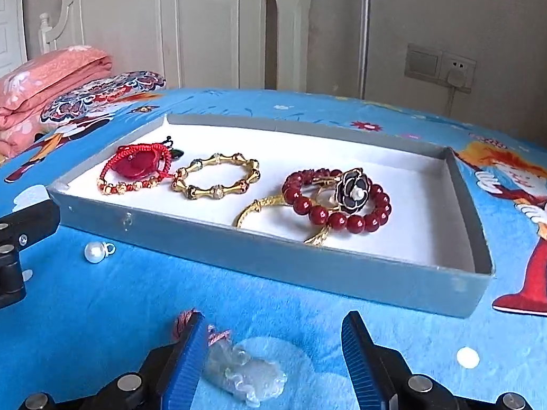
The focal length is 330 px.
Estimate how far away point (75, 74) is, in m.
0.94
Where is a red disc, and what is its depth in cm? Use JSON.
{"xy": [136, 167], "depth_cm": 25.7}
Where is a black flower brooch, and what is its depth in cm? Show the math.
Position in the image: (339, 199)
Edge pixels: (335, 187), (369, 194)
Size in the image = √((369 − 335)² + (194 − 187)²) = 35 px
Physical size ≈ 2.4 cm
Distance = focal length × physical size / size in the image = 330 × 2.4 / 35 = 22.6 cm
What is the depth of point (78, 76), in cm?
95.7
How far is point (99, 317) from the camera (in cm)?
15.6
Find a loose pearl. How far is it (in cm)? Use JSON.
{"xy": [93, 253], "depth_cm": 18.3}
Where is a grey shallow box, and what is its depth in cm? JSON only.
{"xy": [273, 257], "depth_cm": 16.6}
